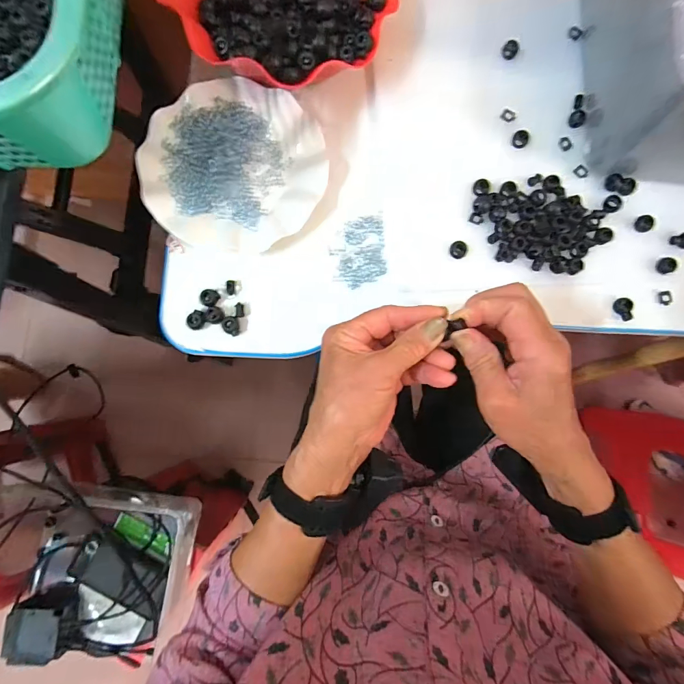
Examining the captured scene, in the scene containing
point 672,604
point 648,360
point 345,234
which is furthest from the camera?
point 648,360

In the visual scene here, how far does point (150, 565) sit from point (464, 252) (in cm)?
66.2

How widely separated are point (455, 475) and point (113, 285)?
0.494 meters

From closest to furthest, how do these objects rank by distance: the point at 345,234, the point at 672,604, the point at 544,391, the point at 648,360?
the point at 544,391 < the point at 672,604 < the point at 345,234 < the point at 648,360

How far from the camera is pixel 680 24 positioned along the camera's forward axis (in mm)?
278

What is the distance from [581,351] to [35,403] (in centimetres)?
125.3

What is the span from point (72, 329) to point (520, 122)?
131.8 centimetres

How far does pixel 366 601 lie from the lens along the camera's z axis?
0.296 meters

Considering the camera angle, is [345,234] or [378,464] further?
[345,234]

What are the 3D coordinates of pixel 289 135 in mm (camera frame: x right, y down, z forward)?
(-55, -217, 403)

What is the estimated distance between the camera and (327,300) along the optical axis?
39.3 centimetres

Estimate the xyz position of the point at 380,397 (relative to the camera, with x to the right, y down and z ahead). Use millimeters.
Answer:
(26, 37, 260)

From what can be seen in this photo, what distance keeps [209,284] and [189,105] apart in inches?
7.44

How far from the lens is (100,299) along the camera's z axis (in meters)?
0.489

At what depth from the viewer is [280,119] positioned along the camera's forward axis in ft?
1.319

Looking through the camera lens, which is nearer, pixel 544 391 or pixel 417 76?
pixel 544 391

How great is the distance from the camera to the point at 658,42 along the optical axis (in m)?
0.302

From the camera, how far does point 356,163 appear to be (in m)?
0.415

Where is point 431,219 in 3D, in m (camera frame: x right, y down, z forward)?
(0.094, -0.128, 0.403)

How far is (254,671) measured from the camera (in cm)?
23.1

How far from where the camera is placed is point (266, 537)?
28.7cm

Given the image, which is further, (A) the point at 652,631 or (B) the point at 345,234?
(B) the point at 345,234

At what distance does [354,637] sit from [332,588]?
4.1 cm
